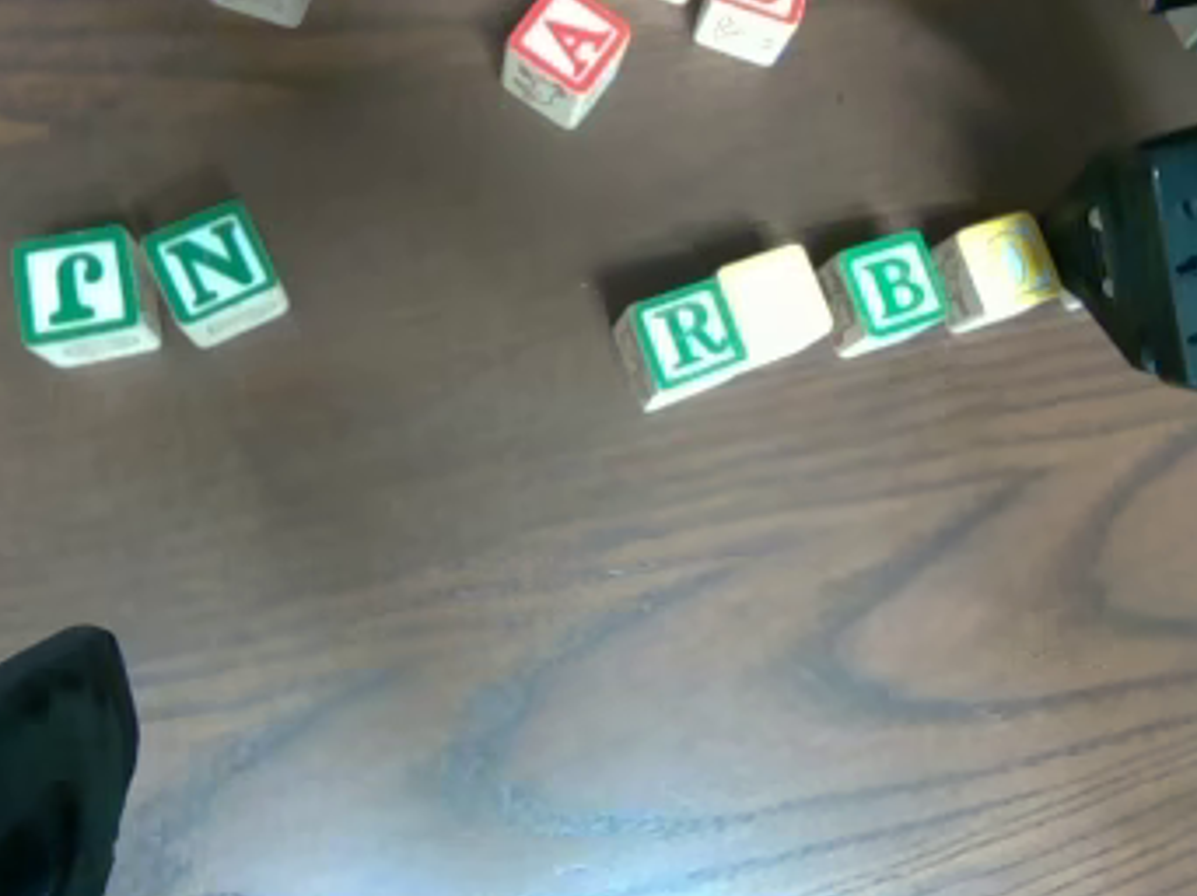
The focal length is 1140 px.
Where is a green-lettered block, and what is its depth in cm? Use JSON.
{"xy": [211, 267], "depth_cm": 31.6}
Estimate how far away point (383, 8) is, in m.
0.38
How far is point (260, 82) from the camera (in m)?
0.36
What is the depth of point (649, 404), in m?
0.35
